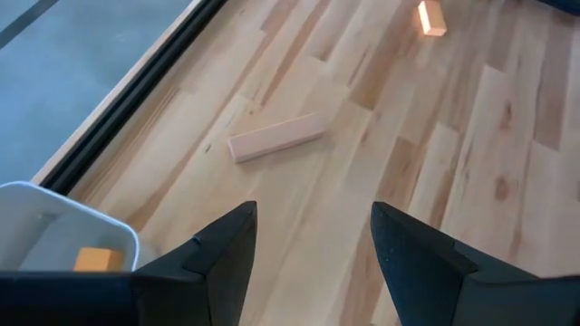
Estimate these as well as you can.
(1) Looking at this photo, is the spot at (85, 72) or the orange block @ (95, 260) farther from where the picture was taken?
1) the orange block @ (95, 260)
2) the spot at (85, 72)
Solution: 2
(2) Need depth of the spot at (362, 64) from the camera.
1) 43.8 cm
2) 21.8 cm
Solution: 1
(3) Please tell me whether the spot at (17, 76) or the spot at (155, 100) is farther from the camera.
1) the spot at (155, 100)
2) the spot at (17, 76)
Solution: 2
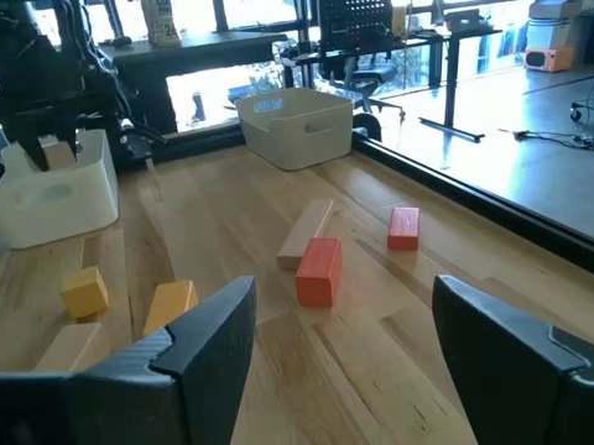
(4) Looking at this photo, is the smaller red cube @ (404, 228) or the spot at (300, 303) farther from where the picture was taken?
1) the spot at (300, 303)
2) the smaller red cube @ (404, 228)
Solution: 2
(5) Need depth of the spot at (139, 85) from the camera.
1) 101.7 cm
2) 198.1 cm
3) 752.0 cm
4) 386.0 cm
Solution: 1
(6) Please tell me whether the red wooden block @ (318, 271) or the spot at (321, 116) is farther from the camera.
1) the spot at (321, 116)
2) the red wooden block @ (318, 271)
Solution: 1
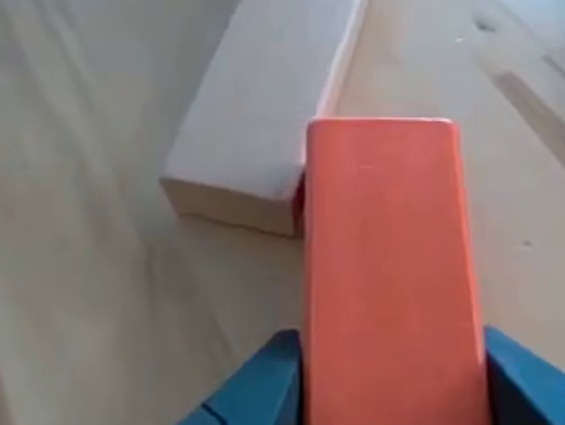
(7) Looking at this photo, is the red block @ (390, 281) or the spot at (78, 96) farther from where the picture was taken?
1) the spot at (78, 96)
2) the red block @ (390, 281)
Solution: 1
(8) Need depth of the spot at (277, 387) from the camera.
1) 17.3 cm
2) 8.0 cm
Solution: 2
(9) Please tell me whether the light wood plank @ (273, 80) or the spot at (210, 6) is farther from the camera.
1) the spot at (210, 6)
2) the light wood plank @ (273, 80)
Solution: 1
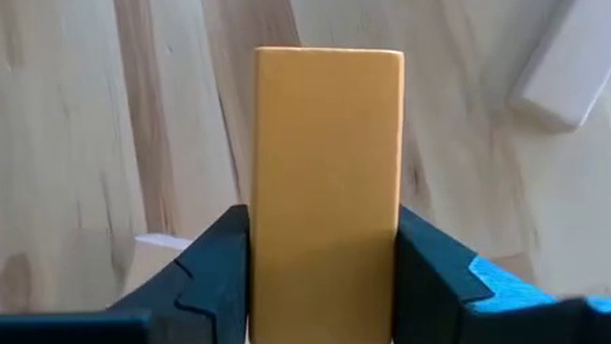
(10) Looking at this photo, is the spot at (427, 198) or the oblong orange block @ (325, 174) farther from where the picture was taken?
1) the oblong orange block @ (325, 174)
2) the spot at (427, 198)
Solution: 2
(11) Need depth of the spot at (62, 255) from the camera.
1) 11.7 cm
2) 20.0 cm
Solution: 2
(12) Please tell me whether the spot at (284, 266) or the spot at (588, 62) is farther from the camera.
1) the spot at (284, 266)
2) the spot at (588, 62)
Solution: 2
